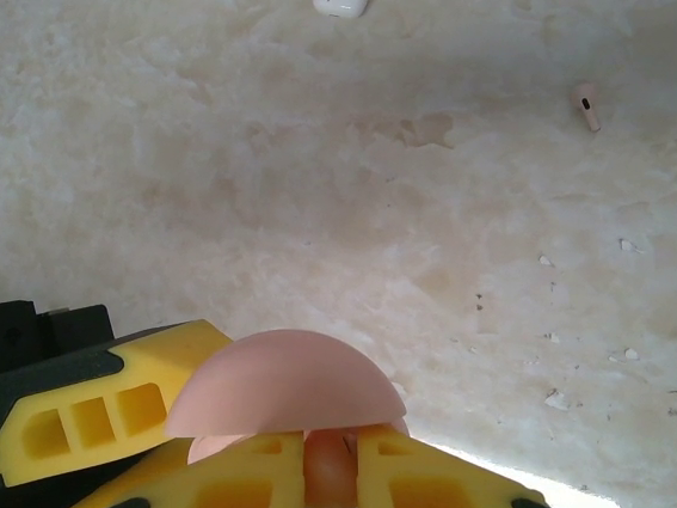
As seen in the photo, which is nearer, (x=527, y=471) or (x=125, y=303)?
(x=527, y=471)

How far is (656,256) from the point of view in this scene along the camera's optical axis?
31.1cm

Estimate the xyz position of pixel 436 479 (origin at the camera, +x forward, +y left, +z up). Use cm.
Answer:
(6.9, -1.5, -3.4)

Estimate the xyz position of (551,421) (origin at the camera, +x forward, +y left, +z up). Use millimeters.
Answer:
(324, -148, -117)

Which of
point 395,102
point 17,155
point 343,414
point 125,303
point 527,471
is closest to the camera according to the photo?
point 343,414

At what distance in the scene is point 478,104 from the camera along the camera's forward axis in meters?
0.35

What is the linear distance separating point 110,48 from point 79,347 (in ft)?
1.34

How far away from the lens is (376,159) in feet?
1.22

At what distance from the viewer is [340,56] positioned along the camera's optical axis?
38.6 cm

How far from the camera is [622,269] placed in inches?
12.46

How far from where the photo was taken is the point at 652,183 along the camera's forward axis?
12.37 inches

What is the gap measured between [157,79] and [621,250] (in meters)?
0.41

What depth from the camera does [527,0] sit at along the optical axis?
0.34 metres

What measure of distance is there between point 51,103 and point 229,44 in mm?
212

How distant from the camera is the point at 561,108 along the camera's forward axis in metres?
0.33

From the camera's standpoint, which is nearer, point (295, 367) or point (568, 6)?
point (295, 367)

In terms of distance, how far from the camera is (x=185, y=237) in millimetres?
423

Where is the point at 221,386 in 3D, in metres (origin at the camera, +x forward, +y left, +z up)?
(0.085, 0.022, -0.024)

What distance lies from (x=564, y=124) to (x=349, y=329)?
0.21 metres

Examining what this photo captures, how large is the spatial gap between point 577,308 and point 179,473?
1.038ft

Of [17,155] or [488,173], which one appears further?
[17,155]

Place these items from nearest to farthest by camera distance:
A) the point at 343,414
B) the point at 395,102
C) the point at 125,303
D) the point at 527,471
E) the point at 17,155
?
1. the point at 343,414
2. the point at 527,471
3. the point at 395,102
4. the point at 125,303
5. the point at 17,155

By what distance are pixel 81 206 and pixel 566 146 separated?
1.430ft
